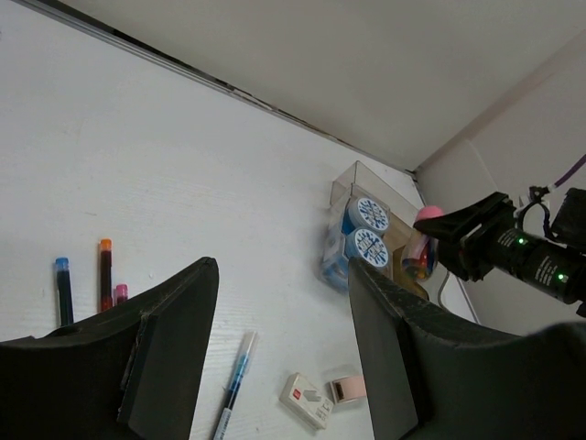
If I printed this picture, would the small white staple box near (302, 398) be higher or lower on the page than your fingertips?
lower
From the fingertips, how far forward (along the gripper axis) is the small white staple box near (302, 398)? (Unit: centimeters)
1.1 cm
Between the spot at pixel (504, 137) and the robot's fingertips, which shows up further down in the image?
the robot's fingertips
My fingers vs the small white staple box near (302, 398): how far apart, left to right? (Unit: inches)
right 0.5 in
